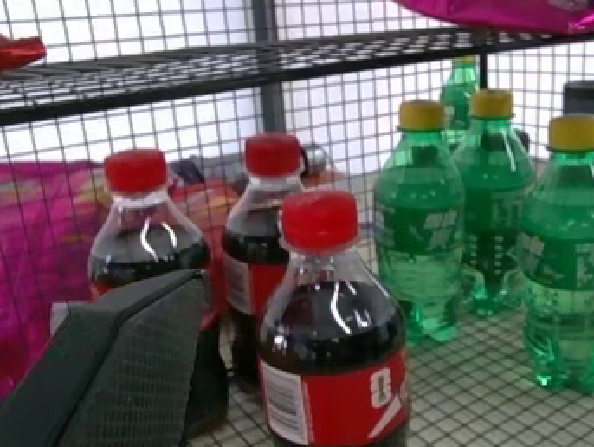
- Which is farther from the spot the photo was taken from, the surface at [258, 215] or the surface at [452, 246]?
A. the surface at [258, 215]
B. the surface at [452, 246]
- B
- Quick one: depth of the surface at [205, 262]?
A. 36.0 centimeters
B. 24.5 centimeters
C. 11.3 centimeters
D. 16.7 centimeters
- A
- Estimate depth: the surface at [579, 89].
A. 70.0 centimeters
B. 47.8 centimeters
C. 32.6 centimeters
D. 22.2 centimeters
- A
- Give the range difference of the surface at [30, 219] relative to the surface at [47, 375].
A. 19.0 centimeters
B. 39.7 centimeters
- B
